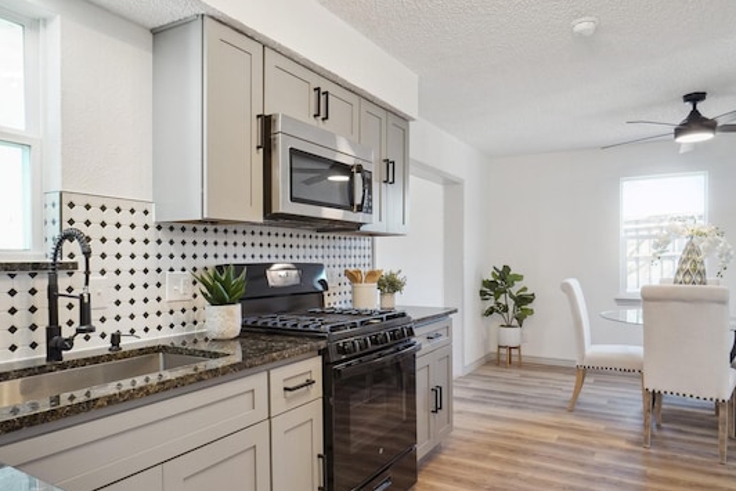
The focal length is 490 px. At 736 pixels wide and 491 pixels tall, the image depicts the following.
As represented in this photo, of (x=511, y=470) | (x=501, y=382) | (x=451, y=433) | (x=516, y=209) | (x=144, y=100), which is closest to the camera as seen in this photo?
(x=144, y=100)

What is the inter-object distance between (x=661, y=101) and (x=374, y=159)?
2550 millimetres

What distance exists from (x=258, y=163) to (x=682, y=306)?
2.68m

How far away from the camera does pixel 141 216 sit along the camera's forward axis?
6.56 feet

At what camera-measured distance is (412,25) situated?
264 cm

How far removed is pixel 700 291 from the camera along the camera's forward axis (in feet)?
9.58

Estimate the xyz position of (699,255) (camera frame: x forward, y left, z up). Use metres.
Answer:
(3.49, -2.40, -0.07)

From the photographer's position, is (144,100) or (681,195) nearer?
(144,100)

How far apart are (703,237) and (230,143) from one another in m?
3.38

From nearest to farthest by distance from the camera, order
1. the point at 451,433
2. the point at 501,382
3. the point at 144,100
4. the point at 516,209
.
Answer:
the point at 144,100, the point at 451,433, the point at 501,382, the point at 516,209

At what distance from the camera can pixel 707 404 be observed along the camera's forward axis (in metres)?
4.00

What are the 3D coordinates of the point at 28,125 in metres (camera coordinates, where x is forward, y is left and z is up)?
(1.76, 1.20, 0.43)

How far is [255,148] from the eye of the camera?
2.10 metres

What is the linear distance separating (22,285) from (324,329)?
1.05 m

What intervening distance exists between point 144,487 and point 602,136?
4.97m

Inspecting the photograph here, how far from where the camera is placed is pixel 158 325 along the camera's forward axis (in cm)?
204

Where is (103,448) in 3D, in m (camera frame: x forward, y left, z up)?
(1.20, 0.66, -0.51)

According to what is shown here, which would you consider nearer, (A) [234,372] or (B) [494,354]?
(A) [234,372]

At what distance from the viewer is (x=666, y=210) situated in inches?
200

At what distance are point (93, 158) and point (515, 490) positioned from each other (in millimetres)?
2546

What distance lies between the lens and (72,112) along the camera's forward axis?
1.79 metres

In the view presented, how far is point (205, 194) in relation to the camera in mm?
1895

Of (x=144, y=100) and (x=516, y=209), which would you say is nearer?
(x=144, y=100)
